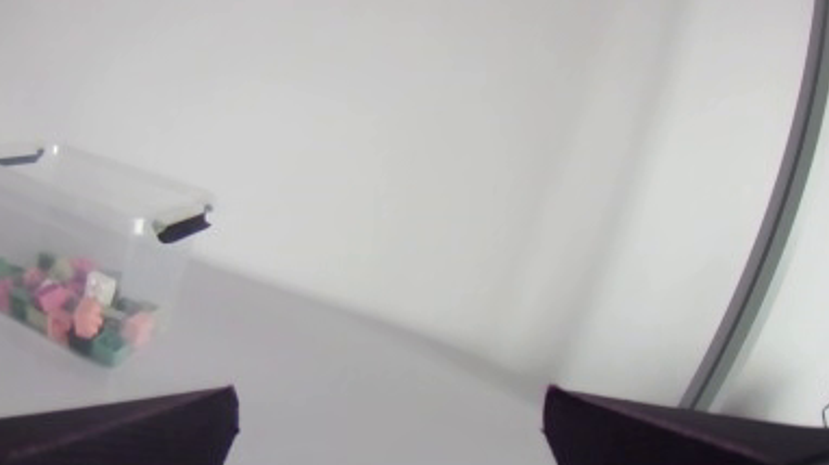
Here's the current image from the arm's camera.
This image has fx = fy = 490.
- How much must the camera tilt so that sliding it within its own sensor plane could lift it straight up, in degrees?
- 10 degrees
